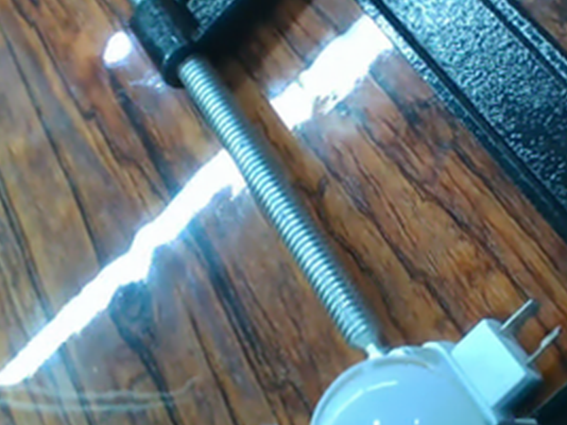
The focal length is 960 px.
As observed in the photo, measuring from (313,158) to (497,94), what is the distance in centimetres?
9.4

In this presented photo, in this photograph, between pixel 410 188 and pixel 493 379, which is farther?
pixel 410 188

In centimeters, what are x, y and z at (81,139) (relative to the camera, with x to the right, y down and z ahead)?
(-10.1, -3.7, 50.3)

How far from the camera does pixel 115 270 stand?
0.475m

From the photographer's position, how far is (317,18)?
1.381ft

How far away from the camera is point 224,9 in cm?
42.8

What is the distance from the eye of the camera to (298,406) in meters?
0.399

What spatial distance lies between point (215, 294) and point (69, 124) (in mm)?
136

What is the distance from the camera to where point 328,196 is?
40.5 cm

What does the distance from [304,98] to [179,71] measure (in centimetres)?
5.9

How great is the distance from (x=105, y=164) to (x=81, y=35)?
7.4cm

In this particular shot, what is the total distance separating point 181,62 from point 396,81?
0.102 metres

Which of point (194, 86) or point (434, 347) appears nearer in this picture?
point (434, 347)

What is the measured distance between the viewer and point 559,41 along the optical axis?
0.349m

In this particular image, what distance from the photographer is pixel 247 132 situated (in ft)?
1.351

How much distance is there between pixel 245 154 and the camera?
1.333 ft

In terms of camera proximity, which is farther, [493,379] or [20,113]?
[20,113]

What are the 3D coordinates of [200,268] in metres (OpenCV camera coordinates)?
(-0.037, 0.025, 0.442)

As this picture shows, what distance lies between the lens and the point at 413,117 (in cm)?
38.4

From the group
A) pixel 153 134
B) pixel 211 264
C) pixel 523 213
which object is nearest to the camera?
pixel 523 213

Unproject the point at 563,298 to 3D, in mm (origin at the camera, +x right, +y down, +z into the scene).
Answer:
(100, 31, 335)

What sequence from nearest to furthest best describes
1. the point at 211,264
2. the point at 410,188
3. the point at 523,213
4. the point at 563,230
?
the point at 563,230 < the point at 523,213 < the point at 410,188 < the point at 211,264

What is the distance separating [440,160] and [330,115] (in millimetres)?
59
